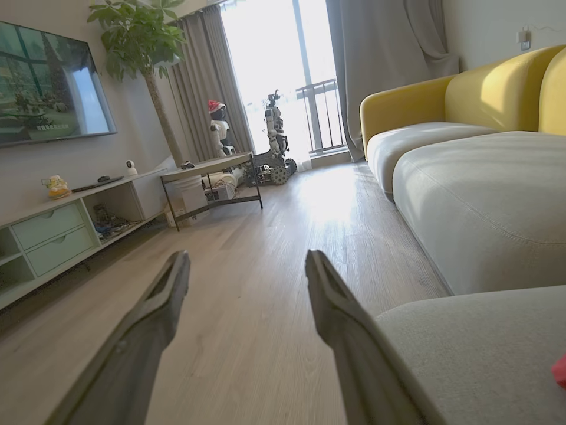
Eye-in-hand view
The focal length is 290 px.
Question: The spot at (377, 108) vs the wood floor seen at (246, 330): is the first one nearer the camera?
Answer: no

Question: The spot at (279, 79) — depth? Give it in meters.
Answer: About 3.664 m from the camera.

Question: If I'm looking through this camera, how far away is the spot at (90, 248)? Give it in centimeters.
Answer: The spot at (90, 248) sits about 166.9 cm away.

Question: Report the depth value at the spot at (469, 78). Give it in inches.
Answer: It's roughly 78.9 in from the lens.

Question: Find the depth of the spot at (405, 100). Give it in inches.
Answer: It's roughly 100.3 in from the lens.

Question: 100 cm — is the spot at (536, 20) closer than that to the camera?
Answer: no

